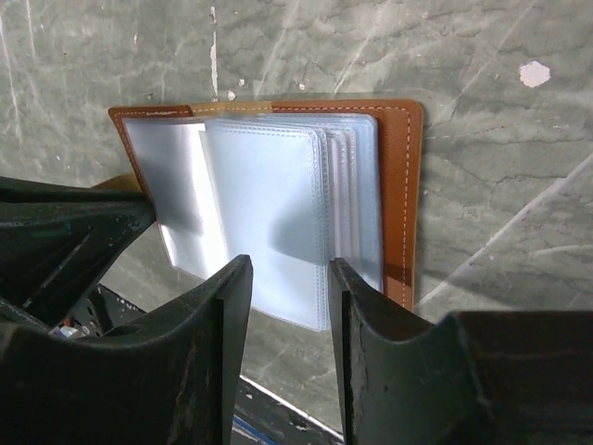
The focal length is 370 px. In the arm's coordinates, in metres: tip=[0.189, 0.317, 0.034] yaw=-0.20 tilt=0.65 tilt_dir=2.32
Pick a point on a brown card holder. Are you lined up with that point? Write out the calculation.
Brown card holder: pixel (398, 116)
Where the gripper would land if it went straight down: (304, 252)
Gap right in the image: about 0.028 m
Gap up in the image: about 0.058 m
Image right, in the arm's axes = (cos(yaw), sin(yaw)) = (cos(-0.20), sin(-0.20)) = (0.980, -0.199)
Image up, in the arm's axes = (-sin(yaw), cos(yaw)) = (0.199, 0.980)
Move = gap right * image right + gap up * image up = 0.028 * (0.980, -0.199) + 0.058 * (0.199, 0.980) = (0.039, 0.051) m
Goal = tip + move = (0.189, 0.317) + (0.039, 0.051) = (0.228, 0.368) m
Distance to move = sqrt(0.039^2 + 0.051^2) = 0.064 m
Lined up (within 0.02 m)? 0.064 >= 0.02, so no
